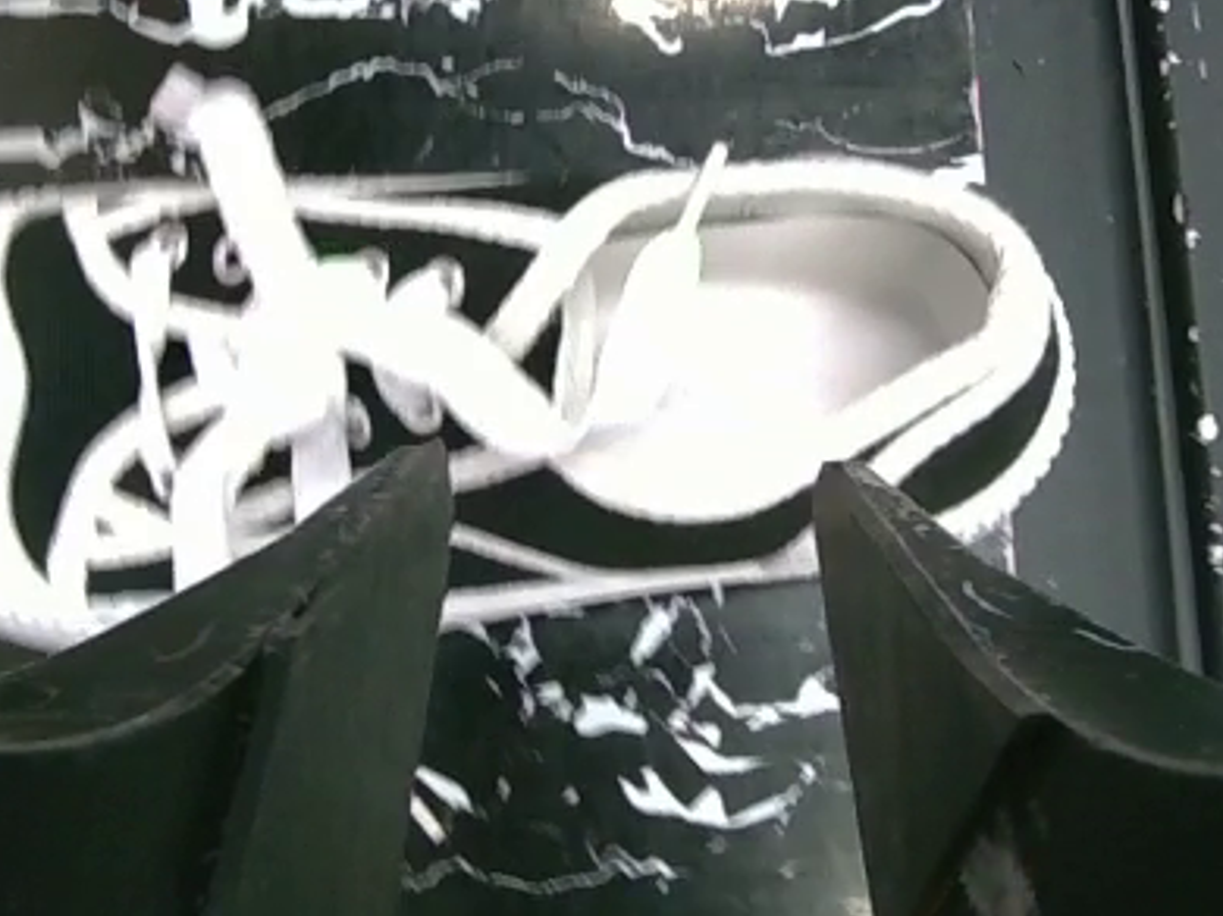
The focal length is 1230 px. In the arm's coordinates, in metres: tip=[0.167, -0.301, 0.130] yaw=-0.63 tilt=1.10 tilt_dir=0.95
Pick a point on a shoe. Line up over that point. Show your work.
Shoe: at (73, 396)
Where the gripper would land: (642, 518)
Error right in the picture ≈ -0.107 m
Error up in the picture ≈ 0.023 m
Picture right, in the arm's axes = (cos(yaw), sin(yaw)) = (cos(-0.63), sin(-0.63)) = (0.808, -0.589)
Picture up, in the arm's axes = (-sin(yaw), cos(yaw)) = (0.589, 0.808)
Move = error right * picture right + error up * picture up = -0.107 * (0.808, -0.589) + 0.023 * (0.589, 0.808) = (-0.073, 0.082) m
Goal = tip + move = (0.167, -0.301) + (-0.073, 0.082) = (0.094, -0.219) m
Distance to move = sqrt((-0.073)^2 + 0.082^2) = 0.110 m
Lined up before moving (within 0.02 m)? 0.110 >= 0.02, so no
